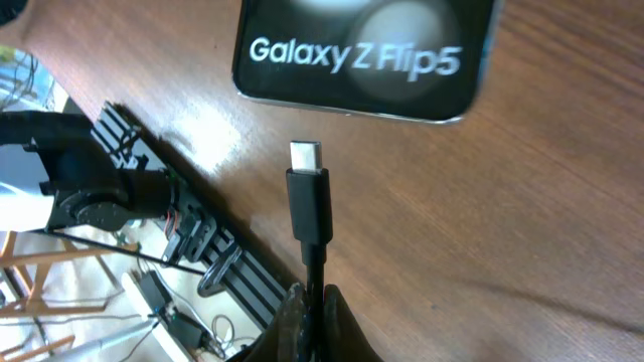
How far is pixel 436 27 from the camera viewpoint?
0.08 m

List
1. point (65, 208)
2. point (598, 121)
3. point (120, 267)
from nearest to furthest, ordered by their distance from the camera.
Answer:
point (598, 121), point (65, 208), point (120, 267)

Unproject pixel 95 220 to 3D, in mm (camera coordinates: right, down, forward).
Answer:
(-224, 40, 323)

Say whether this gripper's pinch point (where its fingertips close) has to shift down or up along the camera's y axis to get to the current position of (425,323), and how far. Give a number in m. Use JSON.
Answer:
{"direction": "down", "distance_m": 0.100}

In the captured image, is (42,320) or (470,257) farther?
(42,320)

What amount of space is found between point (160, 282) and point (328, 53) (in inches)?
66.78

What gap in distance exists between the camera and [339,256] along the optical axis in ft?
1.14

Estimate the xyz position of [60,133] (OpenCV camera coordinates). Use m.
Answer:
(-0.256, -0.047, 0.321)

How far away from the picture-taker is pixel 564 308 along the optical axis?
0.26 metres

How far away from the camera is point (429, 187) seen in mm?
310

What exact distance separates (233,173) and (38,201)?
0.19 meters

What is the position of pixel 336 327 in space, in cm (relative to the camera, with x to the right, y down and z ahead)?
(0.4, 3.0, 6.6)

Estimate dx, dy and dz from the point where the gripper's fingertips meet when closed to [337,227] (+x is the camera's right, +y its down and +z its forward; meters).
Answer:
(0.020, 0.016, 0.255)

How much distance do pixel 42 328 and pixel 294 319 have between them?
263.3 centimetres

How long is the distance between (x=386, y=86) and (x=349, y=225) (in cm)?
27.0

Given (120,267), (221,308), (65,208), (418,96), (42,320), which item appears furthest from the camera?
(42,320)

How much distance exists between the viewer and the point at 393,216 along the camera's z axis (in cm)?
32.4

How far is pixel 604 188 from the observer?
0.25 m

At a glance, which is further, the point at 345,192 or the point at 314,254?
the point at 345,192

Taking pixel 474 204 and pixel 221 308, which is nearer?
pixel 474 204

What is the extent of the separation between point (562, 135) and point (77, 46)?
733 mm

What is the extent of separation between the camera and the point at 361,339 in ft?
0.20

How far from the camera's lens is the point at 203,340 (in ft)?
4.58

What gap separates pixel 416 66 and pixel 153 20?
1.768ft

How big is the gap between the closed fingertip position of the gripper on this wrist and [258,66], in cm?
7.1

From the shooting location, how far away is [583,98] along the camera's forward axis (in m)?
0.26

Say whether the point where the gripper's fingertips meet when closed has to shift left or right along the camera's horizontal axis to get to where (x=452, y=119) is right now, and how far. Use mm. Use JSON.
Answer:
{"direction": "right", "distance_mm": 32}
